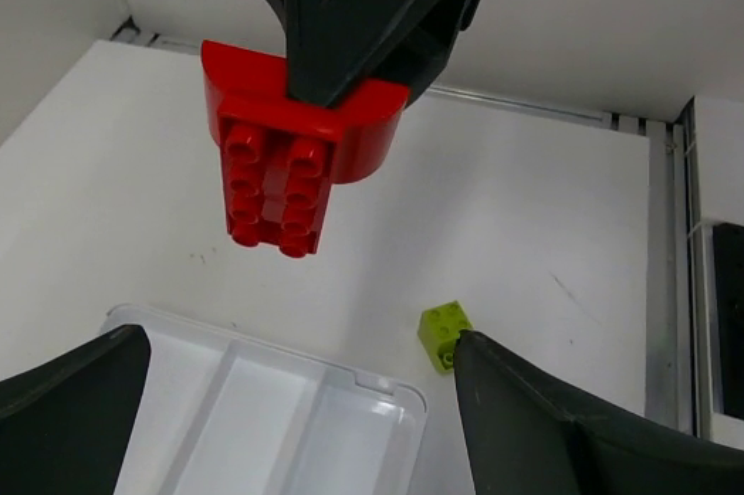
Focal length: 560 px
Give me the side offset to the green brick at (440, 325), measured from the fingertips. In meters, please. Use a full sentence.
Compared with the fingertips, the green brick at (440, 325) sits off to the side by 0.10 m to the right.
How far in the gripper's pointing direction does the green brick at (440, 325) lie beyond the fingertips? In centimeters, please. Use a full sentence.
In the pointing direction, the distance still to close between the jaws and the green brick at (440, 325) is 17 cm.
